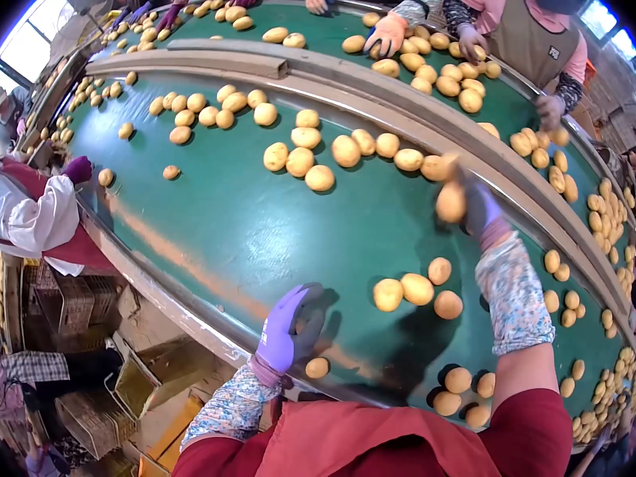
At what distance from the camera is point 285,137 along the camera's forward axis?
0.504 m

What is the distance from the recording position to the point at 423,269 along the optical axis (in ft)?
1.451

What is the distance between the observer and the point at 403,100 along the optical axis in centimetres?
41.2

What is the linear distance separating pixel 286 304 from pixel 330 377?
0.634 feet

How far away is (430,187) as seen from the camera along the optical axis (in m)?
0.464

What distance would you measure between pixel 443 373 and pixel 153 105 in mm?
1010

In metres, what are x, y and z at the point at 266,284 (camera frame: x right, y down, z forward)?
(-0.099, 0.088, 0.456)

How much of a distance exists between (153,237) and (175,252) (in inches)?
3.32

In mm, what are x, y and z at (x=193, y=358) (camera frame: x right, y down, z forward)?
(-553, 524, 880)

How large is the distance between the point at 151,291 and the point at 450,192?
0.594 meters

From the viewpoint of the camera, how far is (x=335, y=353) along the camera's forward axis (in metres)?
0.417

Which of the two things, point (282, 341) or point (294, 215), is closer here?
point (282, 341)

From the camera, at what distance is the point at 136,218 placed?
49.3cm

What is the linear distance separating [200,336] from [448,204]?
1.626ft

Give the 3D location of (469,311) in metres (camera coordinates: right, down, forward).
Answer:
(0.309, 0.145, 0.414)

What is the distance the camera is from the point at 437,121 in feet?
1.352

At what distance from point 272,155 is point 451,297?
0.432m

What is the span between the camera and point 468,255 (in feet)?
1.447

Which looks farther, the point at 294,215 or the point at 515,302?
the point at 294,215

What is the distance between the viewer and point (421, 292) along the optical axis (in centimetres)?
39.9

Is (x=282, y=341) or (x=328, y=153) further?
(x=328, y=153)
